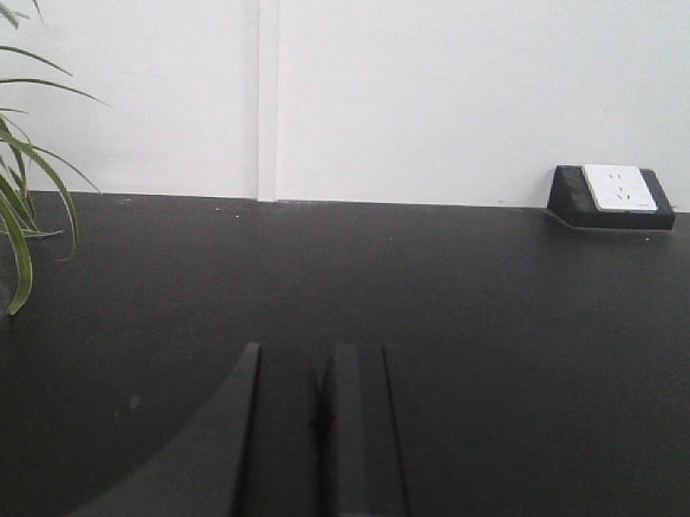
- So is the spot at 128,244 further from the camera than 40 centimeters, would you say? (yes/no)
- yes
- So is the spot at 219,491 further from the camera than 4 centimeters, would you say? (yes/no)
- yes
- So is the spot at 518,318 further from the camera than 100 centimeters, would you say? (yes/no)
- no
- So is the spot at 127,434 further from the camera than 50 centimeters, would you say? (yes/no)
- no
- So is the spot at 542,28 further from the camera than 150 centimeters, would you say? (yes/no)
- no
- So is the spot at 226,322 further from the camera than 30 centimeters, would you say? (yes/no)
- yes
